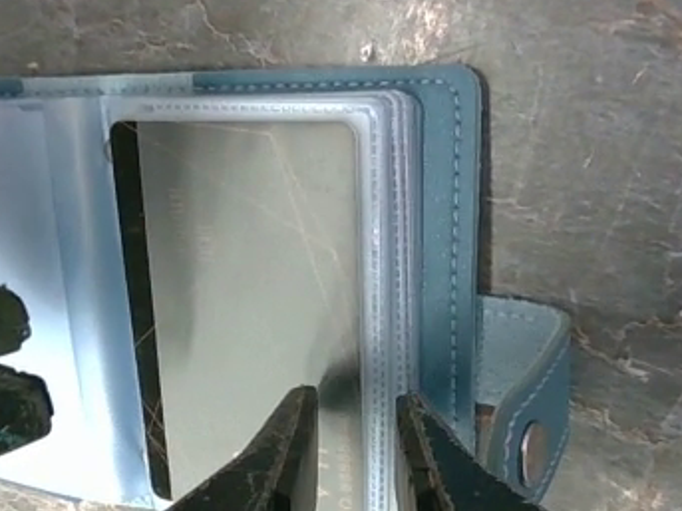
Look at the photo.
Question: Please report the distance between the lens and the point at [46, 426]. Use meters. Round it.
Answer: 0.15 meters.

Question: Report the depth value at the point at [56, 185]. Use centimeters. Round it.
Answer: 17 centimeters.

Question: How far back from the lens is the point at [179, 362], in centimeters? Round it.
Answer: 17 centimeters.

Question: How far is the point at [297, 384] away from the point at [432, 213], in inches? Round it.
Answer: 2 inches.

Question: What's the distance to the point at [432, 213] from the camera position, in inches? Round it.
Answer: 6 inches.

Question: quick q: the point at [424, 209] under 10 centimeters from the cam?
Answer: No.

